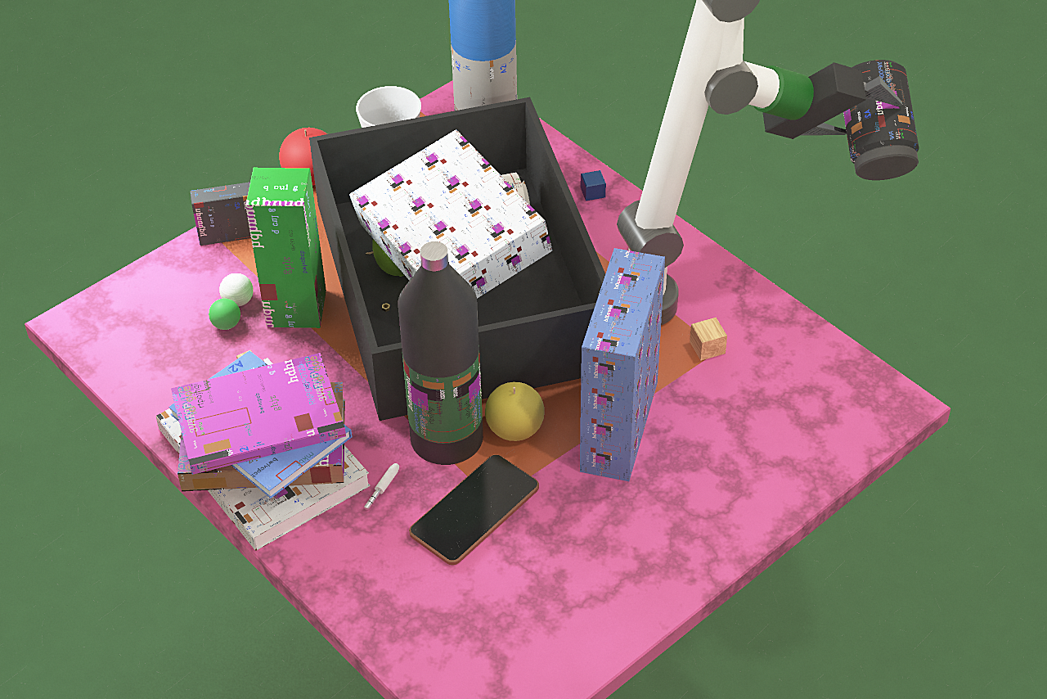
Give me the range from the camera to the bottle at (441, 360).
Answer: 6.6 ft, roughly.
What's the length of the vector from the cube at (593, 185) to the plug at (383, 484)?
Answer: Around 1.8 ft.
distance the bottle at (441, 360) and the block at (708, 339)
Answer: About 1.3 ft.
